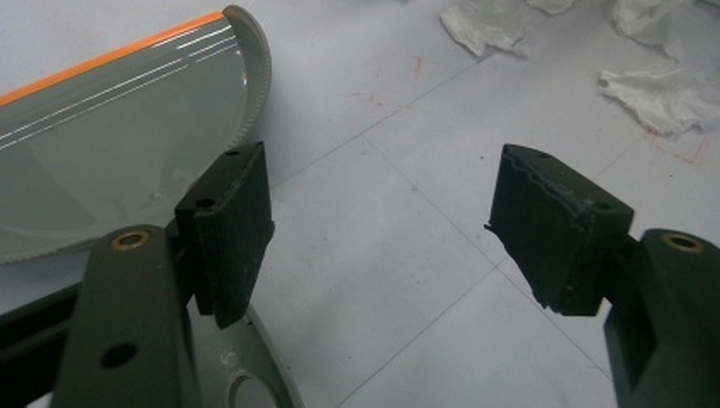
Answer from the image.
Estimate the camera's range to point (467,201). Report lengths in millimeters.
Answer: 173 mm
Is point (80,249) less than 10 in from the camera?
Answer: yes
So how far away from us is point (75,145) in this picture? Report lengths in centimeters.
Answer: 19.1 cm
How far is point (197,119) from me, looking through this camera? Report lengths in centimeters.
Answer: 19.9 cm
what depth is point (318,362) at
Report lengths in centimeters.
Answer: 13.9 cm
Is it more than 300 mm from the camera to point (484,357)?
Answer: no
